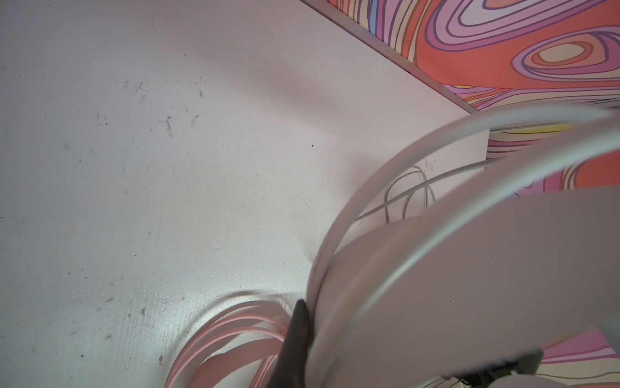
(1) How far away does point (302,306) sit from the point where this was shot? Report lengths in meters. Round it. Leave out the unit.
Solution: 0.09
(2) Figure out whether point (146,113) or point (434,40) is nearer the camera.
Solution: point (146,113)
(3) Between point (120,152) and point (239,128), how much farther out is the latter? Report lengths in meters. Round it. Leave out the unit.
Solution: 0.06
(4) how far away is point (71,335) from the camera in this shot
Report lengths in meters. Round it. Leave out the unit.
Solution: 0.22
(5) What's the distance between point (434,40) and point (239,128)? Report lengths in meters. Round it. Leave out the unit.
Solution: 0.40
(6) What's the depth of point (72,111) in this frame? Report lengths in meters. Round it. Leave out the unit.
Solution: 0.21
